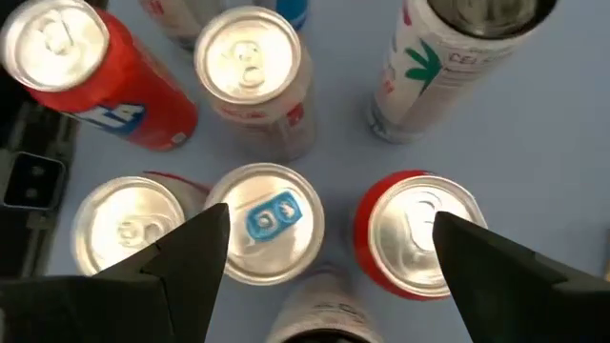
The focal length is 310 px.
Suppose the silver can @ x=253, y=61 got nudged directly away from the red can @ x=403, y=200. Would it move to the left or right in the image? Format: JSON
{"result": "left"}
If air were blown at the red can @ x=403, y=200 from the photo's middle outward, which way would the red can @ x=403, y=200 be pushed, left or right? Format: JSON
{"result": "right"}
